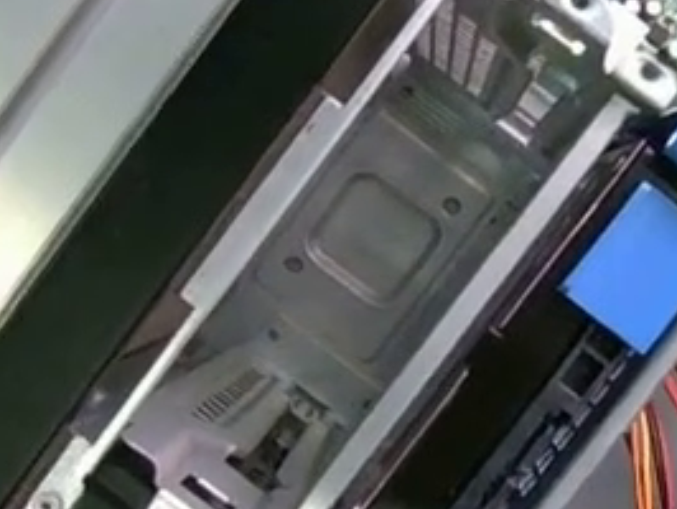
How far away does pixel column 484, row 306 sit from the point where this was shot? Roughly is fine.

7 inches

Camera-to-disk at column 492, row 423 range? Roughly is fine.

8 inches

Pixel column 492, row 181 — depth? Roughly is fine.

13 inches

